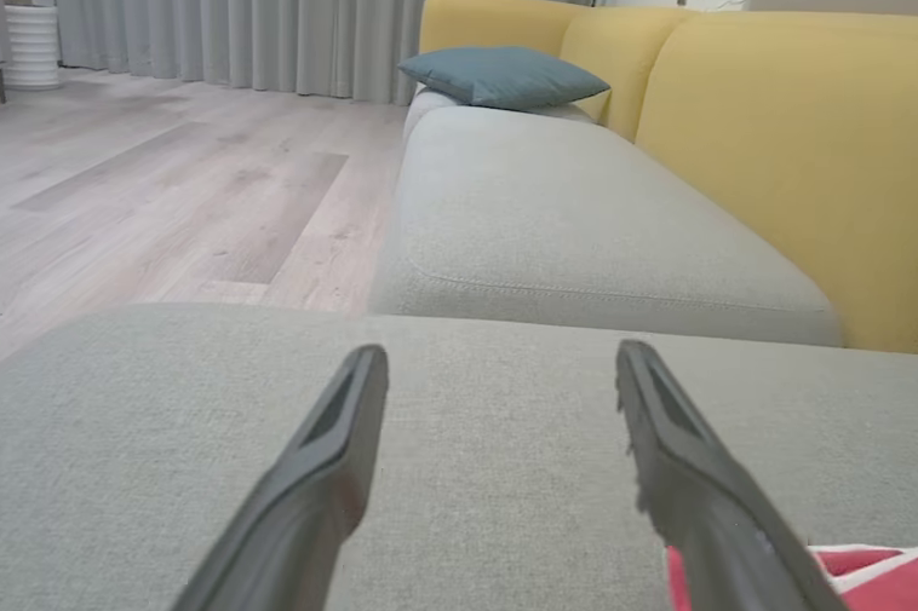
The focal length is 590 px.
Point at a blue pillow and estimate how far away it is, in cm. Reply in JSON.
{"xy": [505, 76], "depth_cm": 165.2}
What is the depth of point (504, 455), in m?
0.316
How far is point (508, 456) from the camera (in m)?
0.317
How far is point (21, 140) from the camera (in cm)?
196.5
